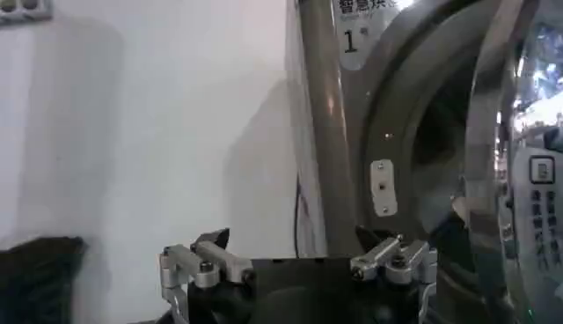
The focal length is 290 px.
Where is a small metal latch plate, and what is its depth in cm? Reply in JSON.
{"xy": [383, 197], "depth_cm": 43.6}
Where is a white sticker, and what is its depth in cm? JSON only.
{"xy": [364, 17], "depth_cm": 42.2}
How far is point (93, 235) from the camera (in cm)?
120.3
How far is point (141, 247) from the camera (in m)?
1.20
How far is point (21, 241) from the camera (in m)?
1.21
